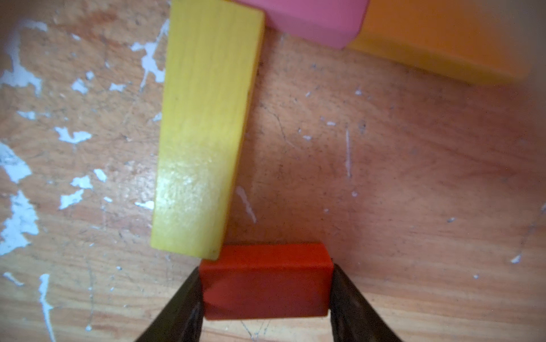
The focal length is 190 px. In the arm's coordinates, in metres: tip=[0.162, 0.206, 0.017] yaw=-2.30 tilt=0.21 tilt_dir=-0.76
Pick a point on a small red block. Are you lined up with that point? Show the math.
Small red block: pixel (266, 266)
Going straight down, the gripper lands at: (269, 277)
Gap right in the image ~ -0.001 m
Gap up in the image ~ 0.014 m
Image right, in the arm's axes = (cos(yaw), sin(yaw)) = (cos(-2.30), sin(-2.30)) = (-0.666, -0.746)
Image up, in the arm's axes = (-sin(yaw), cos(yaw)) = (0.746, -0.666)
Move = gap right * image right + gap up * image up = -0.001 * (-0.666, -0.746) + 0.014 * (0.746, -0.666) = (0.011, -0.009) m
Goal = tip + move = (0.162, 0.206) + (0.011, -0.009) = (0.173, 0.197) m
Length of the move = sqrt(0.011**2 + (-0.009)**2) = 0.014 m
Lined up (within 0.02 m)? 0.014 < 0.02, so yes
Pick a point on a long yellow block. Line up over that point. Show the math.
Long yellow block: pixel (203, 133)
Going straight down, the gripper lands at: (269, 277)
Gap right in the image ~ -0.025 m
Gap up in the image ~ 0.067 m
Image right, in the arm's axes = (cos(yaw), sin(yaw)) = (cos(-2.30), sin(-2.30)) = (-0.666, -0.746)
Image up, in the arm's axes = (-sin(yaw), cos(yaw)) = (0.746, -0.666)
Move = gap right * image right + gap up * image up = -0.025 * (-0.666, -0.746) + 0.067 * (0.746, -0.666) = (0.067, -0.026) m
Goal = tip + move = (0.162, 0.206) + (0.067, -0.026) = (0.229, 0.180) m
Length of the move = sqrt(0.067**2 + (-0.026)**2) = 0.072 m
Lined up already (within 0.02 m)? 0.072 >= 0.02, so no
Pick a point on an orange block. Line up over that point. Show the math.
Orange block: pixel (443, 38)
Going straight down, the gripper lands at: (269, 277)
Gap right in the image ~ 0.059 m
Gap up in the image ~ 0.097 m
Image right, in the arm's axes = (cos(yaw), sin(yaw)) = (cos(-2.30), sin(-2.30)) = (-0.666, -0.746)
Image up, in the arm's axes = (-sin(yaw), cos(yaw)) = (0.746, -0.666)
Move = gap right * image right + gap up * image up = 0.059 * (-0.666, -0.746) + 0.097 * (0.746, -0.666) = (0.033, -0.109) m
Goal = tip + move = (0.162, 0.206) + (0.033, -0.109) = (0.195, 0.097) m
Length of the move = sqrt(0.033**2 + (-0.109)**2) = 0.114 m
Lined up already (within 0.02 m)? 0.114 >= 0.02, so no
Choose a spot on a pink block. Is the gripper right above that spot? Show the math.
Pink block: pixel (310, 18)
Going straight down, the gripper lands at: (269, 277)
Gap right in the image ~ 0.013 m
Gap up in the image ~ 0.101 m
Image right, in the arm's axes = (cos(yaw), sin(yaw)) = (cos(-2.30), sin(-2.30)) = (-0.666, -0.746)
Image up, in the arm's axes = (-sin(yaw), cos(yaw)) = (0.746, -0.666)
Move = gap right * image right + gap up * image up = 0.013 * (-0.666, -0.746) + 0.101 * (0.746, -0.666) = (0.067, -0.077) m
Goal = tip + move = (0.162, 0.206) + (0.067, -0.077) = (0.229, 0.129) m
Length of the move = sqrt(0.067**2 + (-0.077)**2) = 0.102 m
Lined up (within 0.02 m)? 0.102 >= 0.02, so no
